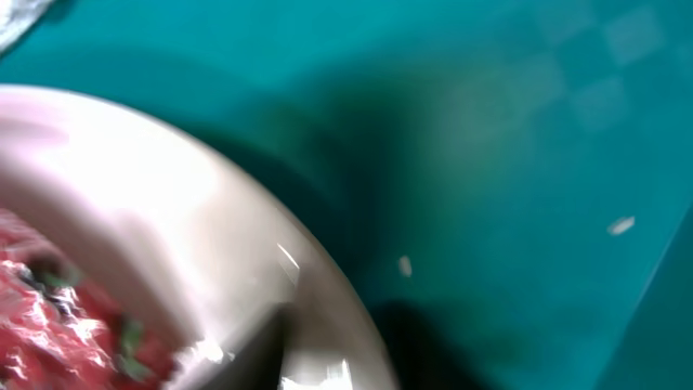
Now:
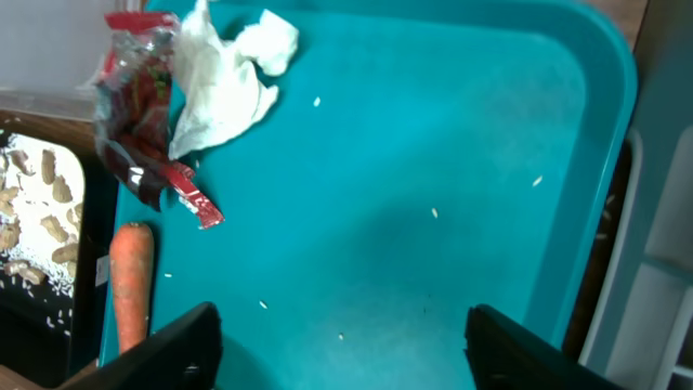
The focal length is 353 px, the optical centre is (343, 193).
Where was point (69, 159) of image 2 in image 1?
out of view
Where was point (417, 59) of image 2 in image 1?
out of view
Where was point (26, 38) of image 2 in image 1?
out of view
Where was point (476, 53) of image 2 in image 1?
out of view
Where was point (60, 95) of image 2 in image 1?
out of view
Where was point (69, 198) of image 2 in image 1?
out of view
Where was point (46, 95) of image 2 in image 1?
out of view
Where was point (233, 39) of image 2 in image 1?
out of view
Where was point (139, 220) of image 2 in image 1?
out of view
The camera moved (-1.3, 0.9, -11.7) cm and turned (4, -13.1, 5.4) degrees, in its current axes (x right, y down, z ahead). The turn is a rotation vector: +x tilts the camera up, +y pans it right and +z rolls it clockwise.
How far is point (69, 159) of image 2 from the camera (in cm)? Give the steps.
In image 1: out of view, so can't triangulate
Depth ≈ 28.6 cm
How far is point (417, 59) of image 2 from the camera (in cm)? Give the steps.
In image 1: out of view, so can't triangulate
Depth ≈ 20.1 cm
